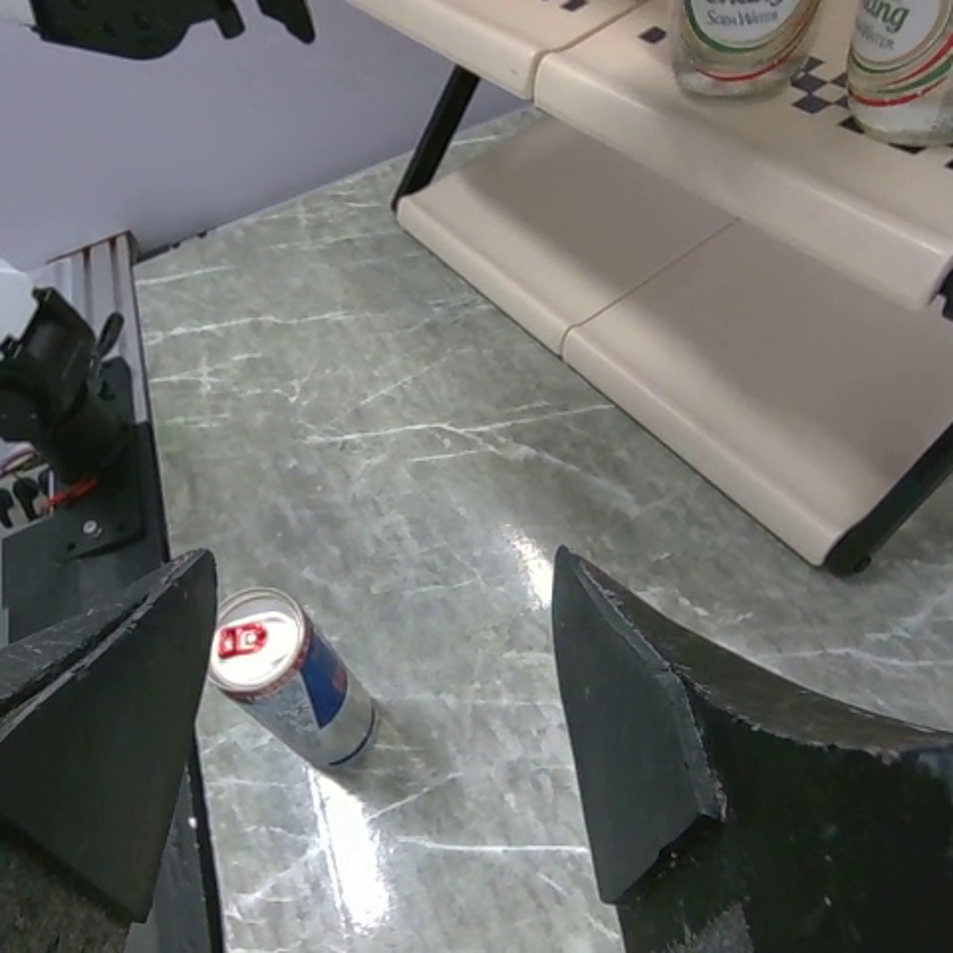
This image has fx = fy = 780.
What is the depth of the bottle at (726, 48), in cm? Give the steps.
Real size ≈ 5.7 cm
Edge pixels: (674, 48), (809, 48)
Size in the image = 809 - 674 = 135 px
Distance = focal length × real size / size in the image = 780 × 5.7 / 135 = 32.9 cm
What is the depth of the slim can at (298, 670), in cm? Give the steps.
Real size ≈ 4.8 cm
Edge pixels: (256, 719), (324, 641)
Size in the image = √((324 - 256)² + (719 - 641)²) = 103 px
Distance = focal length × real size / size in the image = 780 × 4.8 / 103 = 36.3 cm
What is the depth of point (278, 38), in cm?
71.6
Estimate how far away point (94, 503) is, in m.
0.60
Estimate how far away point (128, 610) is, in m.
0.11
